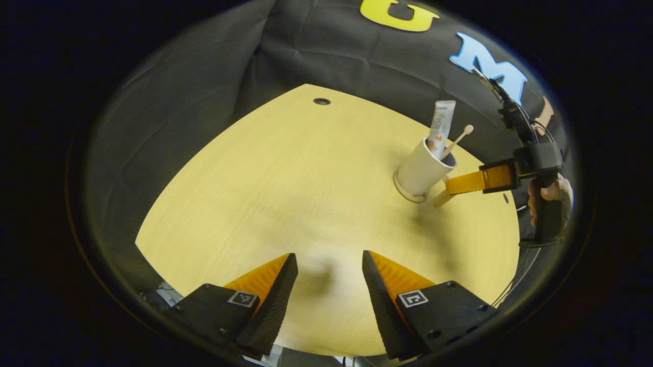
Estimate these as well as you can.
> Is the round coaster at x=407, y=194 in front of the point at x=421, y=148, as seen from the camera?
no
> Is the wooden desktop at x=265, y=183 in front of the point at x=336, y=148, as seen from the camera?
yes
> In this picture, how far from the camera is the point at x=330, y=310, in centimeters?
approx. 16.7 cm
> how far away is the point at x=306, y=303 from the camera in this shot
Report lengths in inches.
approx. 6.7 in
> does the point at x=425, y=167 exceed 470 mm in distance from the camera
no
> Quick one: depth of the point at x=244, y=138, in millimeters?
approx. 319 mm
